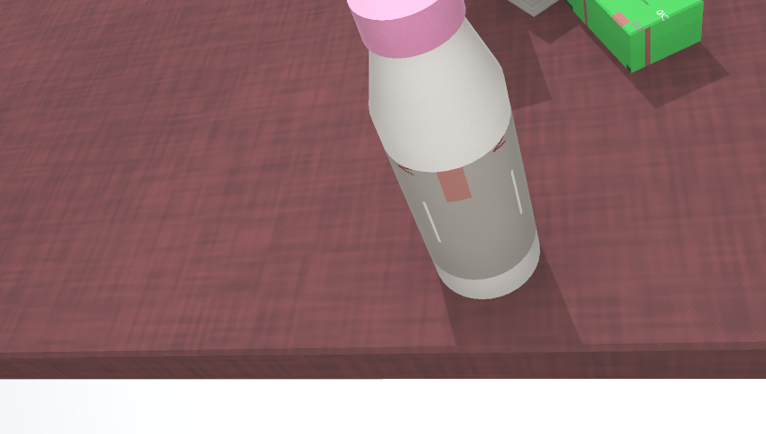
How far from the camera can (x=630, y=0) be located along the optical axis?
0.32 m

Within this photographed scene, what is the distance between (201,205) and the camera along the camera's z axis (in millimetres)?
357

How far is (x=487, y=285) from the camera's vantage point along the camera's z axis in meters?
0.27

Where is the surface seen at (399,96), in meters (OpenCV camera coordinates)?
(0.005, -0.034, 0.204)

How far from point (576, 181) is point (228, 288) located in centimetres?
15.8

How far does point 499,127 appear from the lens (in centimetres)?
21.8

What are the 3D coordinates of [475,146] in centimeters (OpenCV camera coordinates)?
(2.7, -2.1, 21.5)

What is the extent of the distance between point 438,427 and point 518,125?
83.6cm

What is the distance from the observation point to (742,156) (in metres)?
0.29

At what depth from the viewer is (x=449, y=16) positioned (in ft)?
0.62

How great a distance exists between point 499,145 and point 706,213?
10.5cm

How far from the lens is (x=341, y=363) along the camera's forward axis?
29.5 cm

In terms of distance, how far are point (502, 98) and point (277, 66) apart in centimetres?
21.8

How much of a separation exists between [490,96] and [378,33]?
0.133 ft

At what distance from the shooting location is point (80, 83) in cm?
45.1

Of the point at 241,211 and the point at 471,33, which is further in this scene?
the point at 241,211

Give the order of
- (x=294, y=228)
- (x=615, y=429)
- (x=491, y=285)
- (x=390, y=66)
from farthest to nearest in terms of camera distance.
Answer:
(x=615, y=429), (x=294, y=228), (x=491, y=285), (x=390, y=66)

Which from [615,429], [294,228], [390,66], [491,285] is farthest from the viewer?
[615,429]

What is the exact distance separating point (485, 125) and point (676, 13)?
0.15 metres

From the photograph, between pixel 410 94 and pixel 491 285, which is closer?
pixel 410 94

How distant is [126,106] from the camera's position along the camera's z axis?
423 mm

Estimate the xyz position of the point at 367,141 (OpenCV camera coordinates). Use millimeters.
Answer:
(-8, -36, 350)

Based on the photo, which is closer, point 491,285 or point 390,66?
point 390,66
